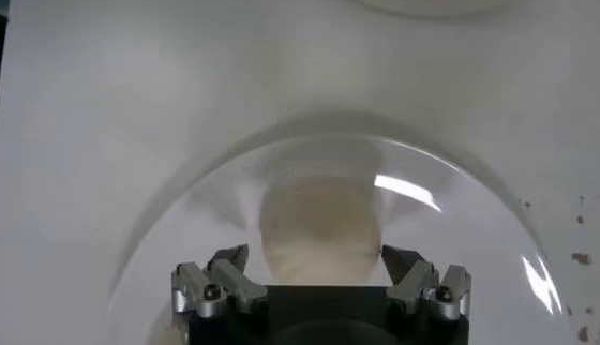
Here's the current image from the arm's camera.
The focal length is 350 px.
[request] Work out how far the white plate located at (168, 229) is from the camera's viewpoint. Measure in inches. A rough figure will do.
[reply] The depth is 9 inches.
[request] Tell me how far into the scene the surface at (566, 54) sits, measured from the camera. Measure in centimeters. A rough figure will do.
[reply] 28 centimeters.
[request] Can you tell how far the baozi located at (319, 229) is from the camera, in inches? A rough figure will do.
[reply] About 10 inches.
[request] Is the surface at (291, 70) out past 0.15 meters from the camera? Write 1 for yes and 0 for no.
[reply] 1
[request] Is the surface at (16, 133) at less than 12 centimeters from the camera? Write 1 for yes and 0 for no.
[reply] 0
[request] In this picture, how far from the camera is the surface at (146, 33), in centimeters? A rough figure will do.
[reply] Around 26 centimeters.
